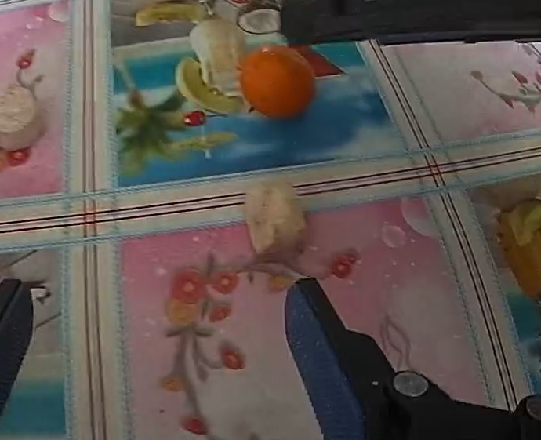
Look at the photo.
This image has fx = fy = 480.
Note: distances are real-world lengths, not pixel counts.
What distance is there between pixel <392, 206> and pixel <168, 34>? They're about 13.5 cm apart.
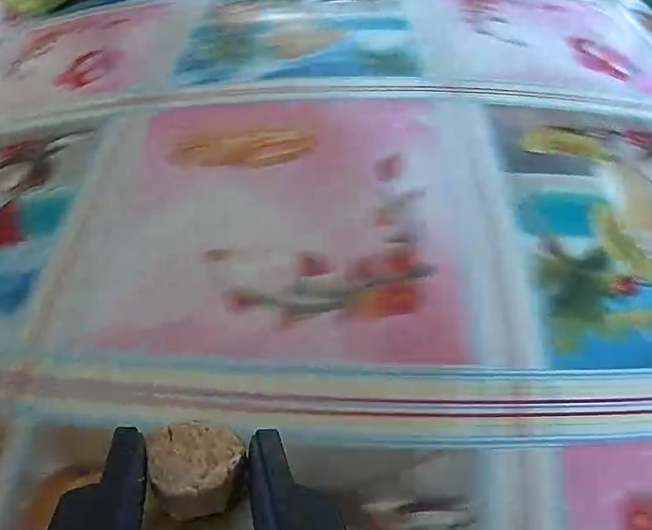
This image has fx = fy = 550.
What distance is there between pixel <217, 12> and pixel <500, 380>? They're about 27.4 cm apart.
